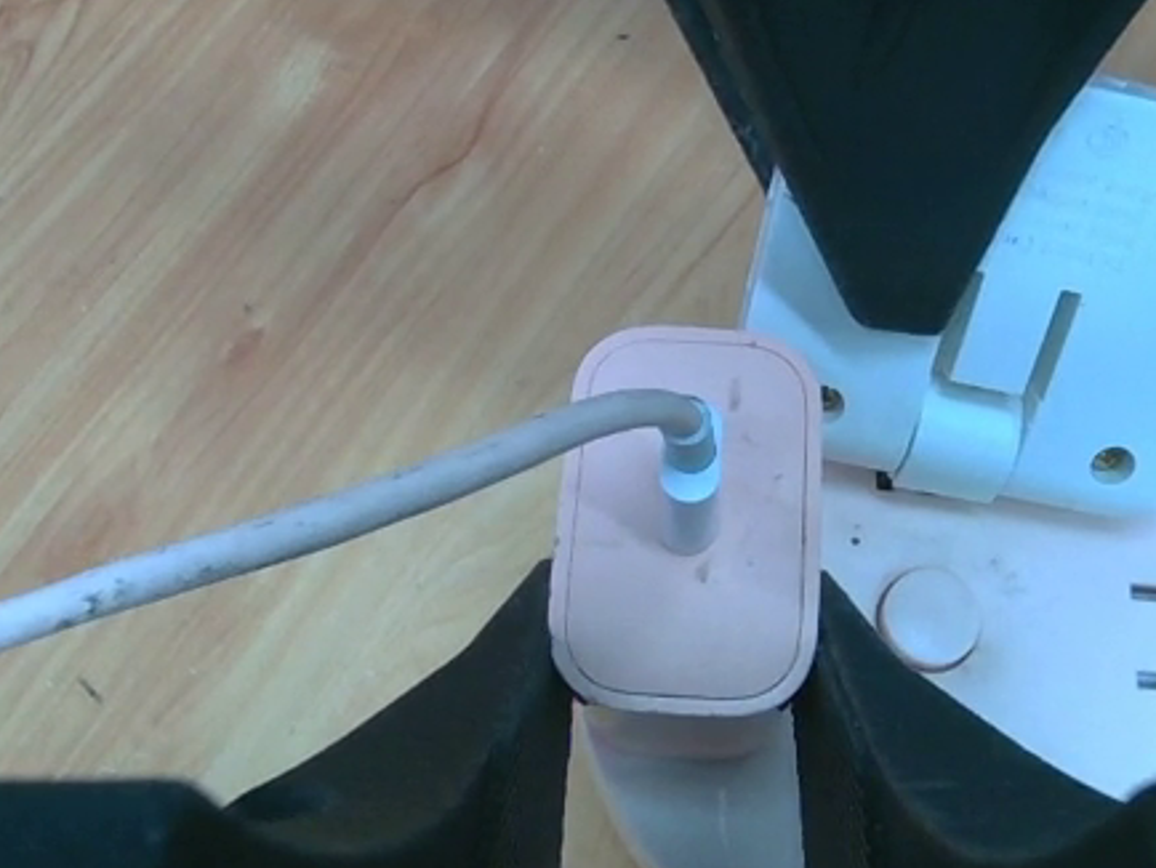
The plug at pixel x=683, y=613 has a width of 1 in.
